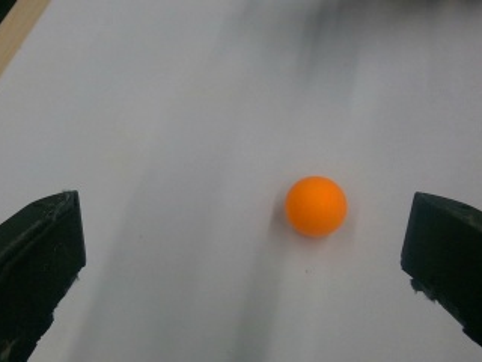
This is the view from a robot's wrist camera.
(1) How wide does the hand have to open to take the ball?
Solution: 4 centimetres.
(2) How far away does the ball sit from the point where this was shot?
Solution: 21 centimetres.
